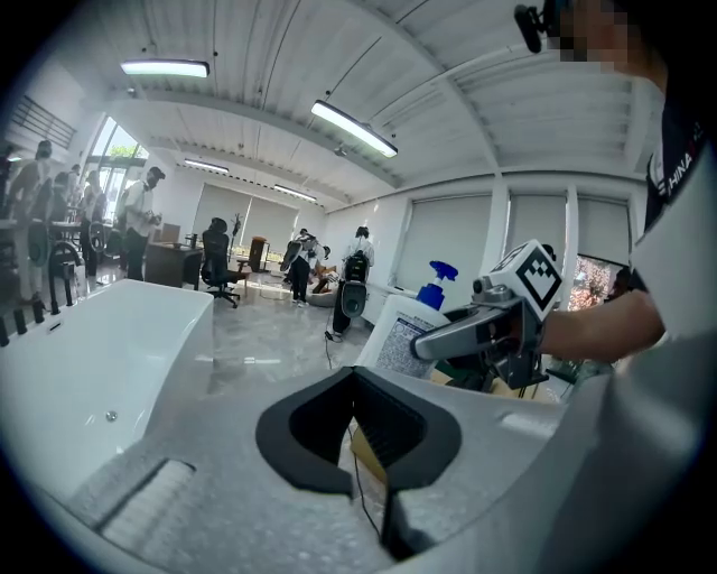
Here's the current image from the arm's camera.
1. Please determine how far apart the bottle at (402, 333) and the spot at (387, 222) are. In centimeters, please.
approx. 361.8 cm
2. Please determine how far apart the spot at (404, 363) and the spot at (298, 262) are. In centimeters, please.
approx. 282.8 cm
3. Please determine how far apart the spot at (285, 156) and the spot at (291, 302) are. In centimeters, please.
approx. 306.0 cm
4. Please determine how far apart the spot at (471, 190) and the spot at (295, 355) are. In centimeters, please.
approx. 322.0 cm
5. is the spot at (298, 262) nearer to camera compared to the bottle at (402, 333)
no
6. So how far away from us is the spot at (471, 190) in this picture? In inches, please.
approx. 81.4 in
